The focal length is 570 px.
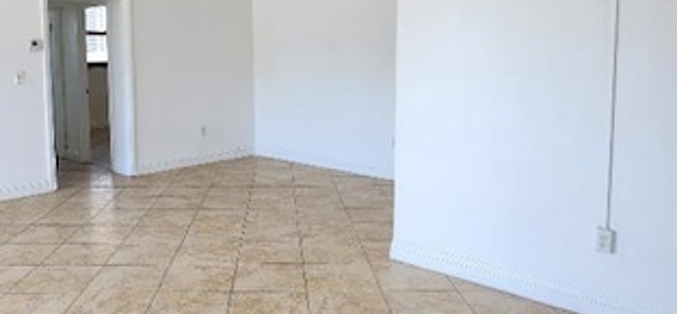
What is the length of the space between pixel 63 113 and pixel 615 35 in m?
6.35

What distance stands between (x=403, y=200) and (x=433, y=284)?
0.54 meters

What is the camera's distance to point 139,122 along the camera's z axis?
589 cm

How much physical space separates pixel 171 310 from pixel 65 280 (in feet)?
2.62

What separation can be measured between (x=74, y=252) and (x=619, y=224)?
3.19 metres

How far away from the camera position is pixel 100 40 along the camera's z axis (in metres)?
9.60

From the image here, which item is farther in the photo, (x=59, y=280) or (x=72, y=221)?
(x=72, y=221)

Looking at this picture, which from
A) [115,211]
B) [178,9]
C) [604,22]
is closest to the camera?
[604,22]

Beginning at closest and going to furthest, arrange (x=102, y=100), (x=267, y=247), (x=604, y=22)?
(x=604, y=22) → (x=267, y=247) → (x=102, y=100)

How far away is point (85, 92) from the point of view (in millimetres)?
6613

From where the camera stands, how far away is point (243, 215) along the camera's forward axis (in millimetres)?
4618

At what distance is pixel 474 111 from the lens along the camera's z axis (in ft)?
10.7

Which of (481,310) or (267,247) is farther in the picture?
(267,247)

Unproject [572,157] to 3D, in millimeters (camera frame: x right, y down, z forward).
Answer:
(1137, -13, 2982)

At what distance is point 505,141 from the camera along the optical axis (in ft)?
10.4

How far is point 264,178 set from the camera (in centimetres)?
590

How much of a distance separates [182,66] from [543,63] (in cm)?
432

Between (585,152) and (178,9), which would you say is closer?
(585,152)

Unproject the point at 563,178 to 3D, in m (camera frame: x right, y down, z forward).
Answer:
(1.11, 0.10, 3.02)

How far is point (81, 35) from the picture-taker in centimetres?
654

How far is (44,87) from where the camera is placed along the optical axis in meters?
5.07

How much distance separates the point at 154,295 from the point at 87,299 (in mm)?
353

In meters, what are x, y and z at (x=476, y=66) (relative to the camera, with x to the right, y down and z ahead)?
(0.74, -0.51, 3.19)
